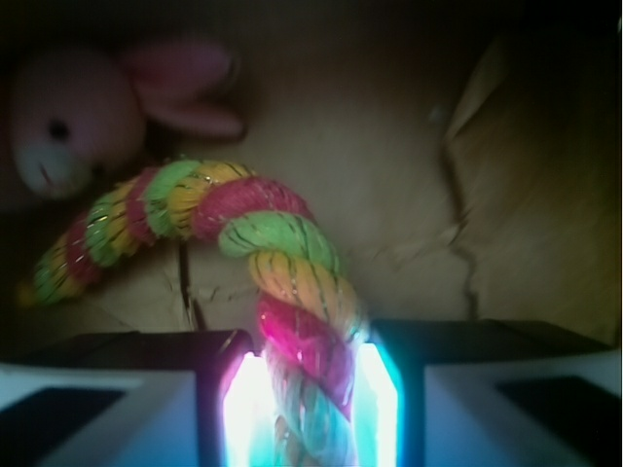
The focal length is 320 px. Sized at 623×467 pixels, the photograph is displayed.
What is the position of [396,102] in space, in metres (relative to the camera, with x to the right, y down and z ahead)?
(0.038, -0.050, 0.118)

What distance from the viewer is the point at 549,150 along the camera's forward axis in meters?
0.111

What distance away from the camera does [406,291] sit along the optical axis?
11.8 centimetres

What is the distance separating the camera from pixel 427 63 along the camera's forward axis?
0.117 metres

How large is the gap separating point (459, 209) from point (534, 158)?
0.112 ft

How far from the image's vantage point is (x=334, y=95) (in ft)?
0.393

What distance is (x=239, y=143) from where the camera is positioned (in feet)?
0.395

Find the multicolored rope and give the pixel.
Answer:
[273,225]

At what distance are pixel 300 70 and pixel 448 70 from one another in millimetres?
55

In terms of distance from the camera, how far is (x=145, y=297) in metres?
0.117

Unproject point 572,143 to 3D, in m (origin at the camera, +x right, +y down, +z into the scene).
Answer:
(0.101, -0.034, 0.108)

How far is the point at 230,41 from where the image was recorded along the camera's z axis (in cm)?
11.8

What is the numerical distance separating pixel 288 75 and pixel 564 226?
0.118 metres

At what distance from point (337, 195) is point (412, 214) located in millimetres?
28

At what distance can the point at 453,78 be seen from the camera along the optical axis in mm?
115
